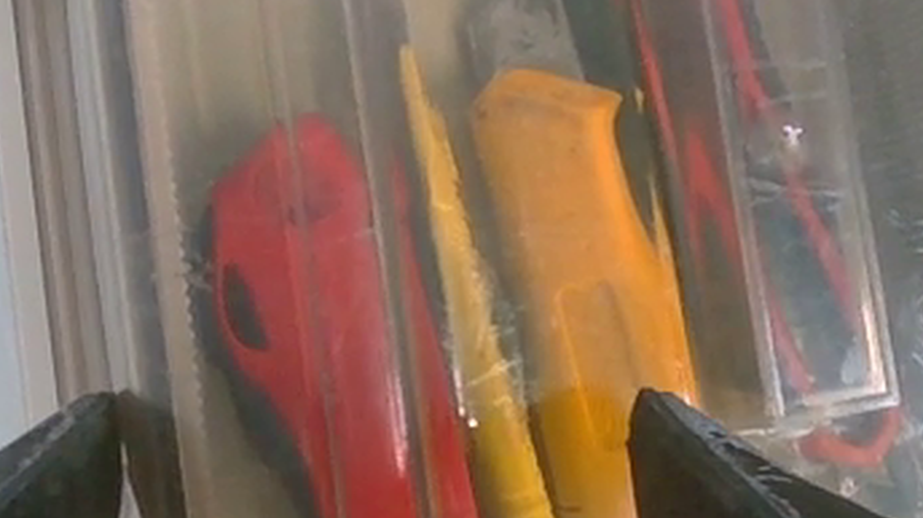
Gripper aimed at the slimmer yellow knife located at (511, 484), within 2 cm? no
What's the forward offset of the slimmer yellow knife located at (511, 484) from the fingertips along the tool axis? 0.7 cm
